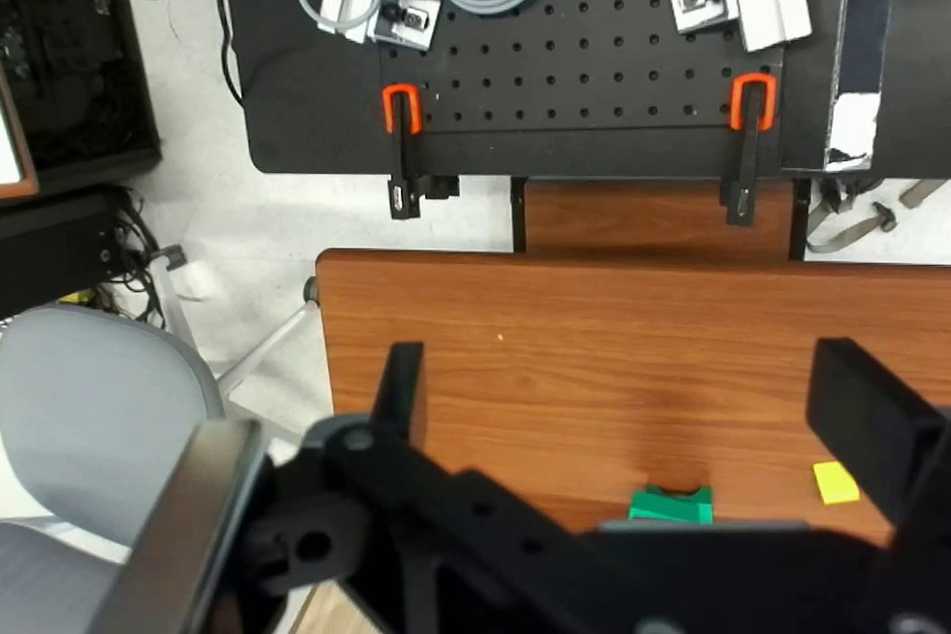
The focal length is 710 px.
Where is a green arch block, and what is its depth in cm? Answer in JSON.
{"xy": [672, 507], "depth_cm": 64.4}
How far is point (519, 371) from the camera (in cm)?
68.9
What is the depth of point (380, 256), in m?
0.697
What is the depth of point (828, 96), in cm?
50.4
